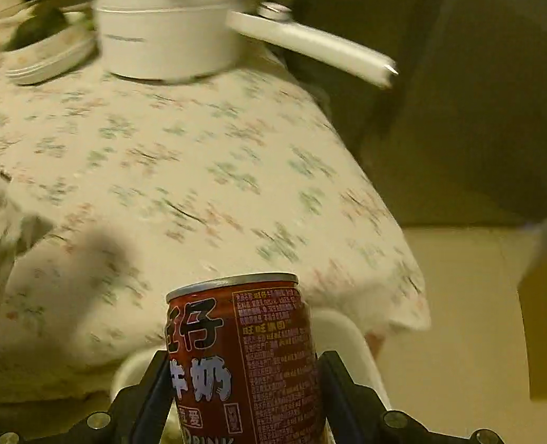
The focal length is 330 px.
[request] Give the depth of pixel 470,399 relative to the camera.
[reply] 507 millimeters
[request] which one closer to camera, pixel 3,342 or pixel 399,158?
[reply] Pixel 3,342
[request] distance camera pixel 343,277
[reply] 256 millimeters
[request] 200 millimeters: is pixel 353,192 farther than that from the camera? Answer yes or no.
[reply] Yes
[request] depth of pixel 479,119
[reply] 460 millimeters
